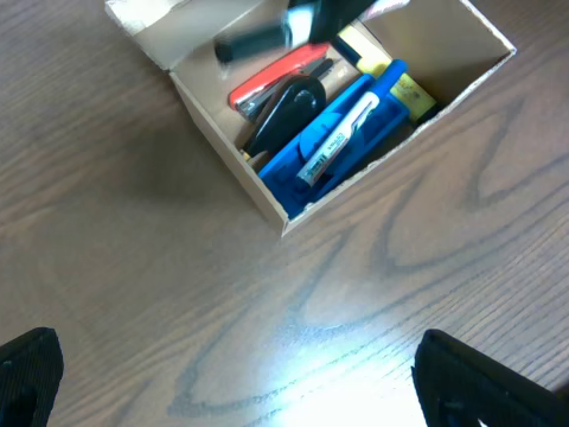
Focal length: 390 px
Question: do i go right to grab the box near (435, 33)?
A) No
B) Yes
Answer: B) Yes

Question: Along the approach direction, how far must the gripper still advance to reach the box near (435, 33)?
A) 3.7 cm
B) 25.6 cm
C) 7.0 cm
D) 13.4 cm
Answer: B) 25.6 cm

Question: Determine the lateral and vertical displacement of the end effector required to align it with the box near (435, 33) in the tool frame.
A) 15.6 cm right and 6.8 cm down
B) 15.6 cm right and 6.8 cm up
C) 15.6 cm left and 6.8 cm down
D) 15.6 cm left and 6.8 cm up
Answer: B) 15.6 cm right and 6.8 cm up

